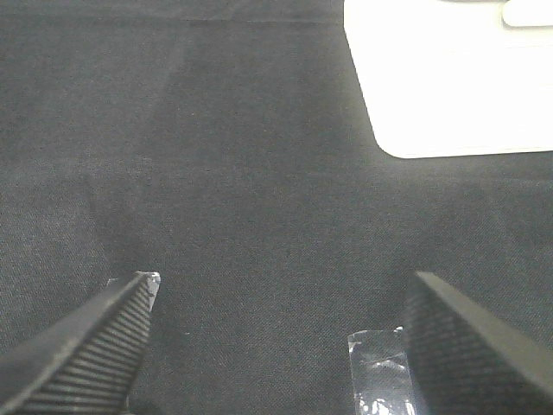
> Estimate the camera's range to point 214,54. (in cm) Tell me briefly.
60.9cm or so.
> Find a dark cloth. Give the pixel, then the depth in cm. It may not be in the frame, in which case answer "null".
258,172, 47.2cm
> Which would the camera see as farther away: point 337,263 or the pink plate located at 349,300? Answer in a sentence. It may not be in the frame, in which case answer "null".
null
> How far is point 490,179 from me, looking through this camera in cm? Answer in a sentence.
It's about 46.0cm away.
